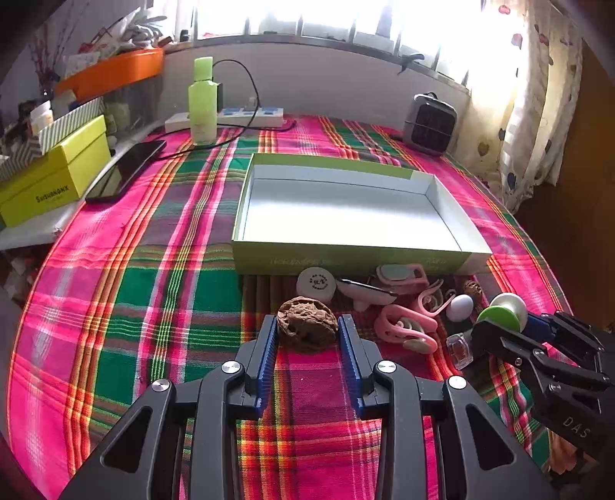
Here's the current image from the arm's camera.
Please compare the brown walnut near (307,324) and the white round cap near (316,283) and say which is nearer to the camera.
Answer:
The brown walnut.
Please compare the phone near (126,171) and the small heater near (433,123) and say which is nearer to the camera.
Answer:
The phone.
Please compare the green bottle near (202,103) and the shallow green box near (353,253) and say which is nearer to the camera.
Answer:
The shallow green box.
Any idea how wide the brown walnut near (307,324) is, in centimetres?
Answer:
Around 2.7 centimetres.
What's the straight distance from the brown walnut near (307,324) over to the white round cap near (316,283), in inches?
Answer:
Around 2.3 inches.
